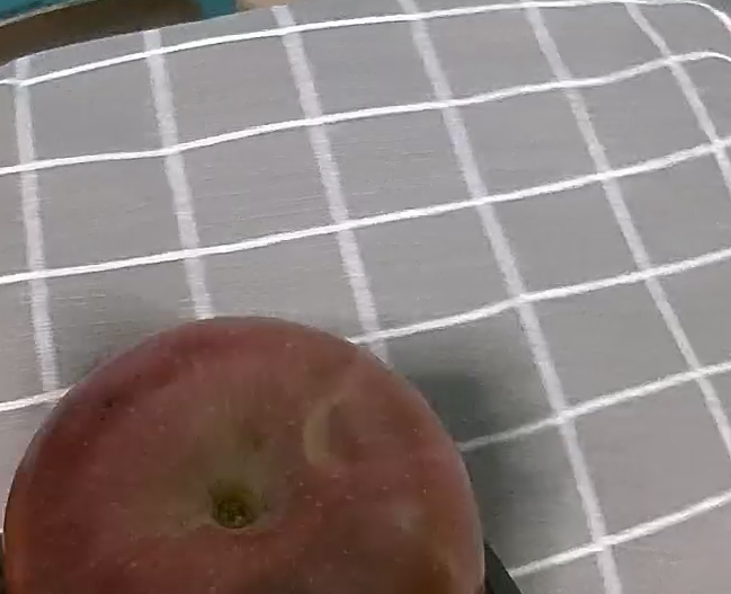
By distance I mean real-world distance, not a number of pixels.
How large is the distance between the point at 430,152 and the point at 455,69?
0.032 metres

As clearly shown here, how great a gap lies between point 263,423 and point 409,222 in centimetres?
10.9

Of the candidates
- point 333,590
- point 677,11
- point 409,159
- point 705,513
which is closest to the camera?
point 333,590

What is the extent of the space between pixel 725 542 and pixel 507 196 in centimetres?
10.9

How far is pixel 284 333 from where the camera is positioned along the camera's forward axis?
0.101 meters

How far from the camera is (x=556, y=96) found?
20.5cm

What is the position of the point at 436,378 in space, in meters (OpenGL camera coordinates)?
(0.018, -0.020, -0.171)

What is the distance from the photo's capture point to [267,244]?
0.596ft

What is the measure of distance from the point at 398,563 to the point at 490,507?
0.268ft

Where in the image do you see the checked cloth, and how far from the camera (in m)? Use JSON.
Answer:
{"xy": [382, 185], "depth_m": 0.191}

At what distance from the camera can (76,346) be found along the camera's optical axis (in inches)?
6.31

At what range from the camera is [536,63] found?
20.8cm

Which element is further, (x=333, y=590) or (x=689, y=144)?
(x=689, y=144)

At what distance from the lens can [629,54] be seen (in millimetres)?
210

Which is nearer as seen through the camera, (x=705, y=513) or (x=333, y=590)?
(x=333, y=590)

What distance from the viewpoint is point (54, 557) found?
0.251 ft

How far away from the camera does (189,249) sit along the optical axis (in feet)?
0.582

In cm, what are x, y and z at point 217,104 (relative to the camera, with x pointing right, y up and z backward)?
(-4.0, 5.6, -19.1)

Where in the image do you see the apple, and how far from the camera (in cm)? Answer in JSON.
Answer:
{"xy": [247, 557], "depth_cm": 7.7}
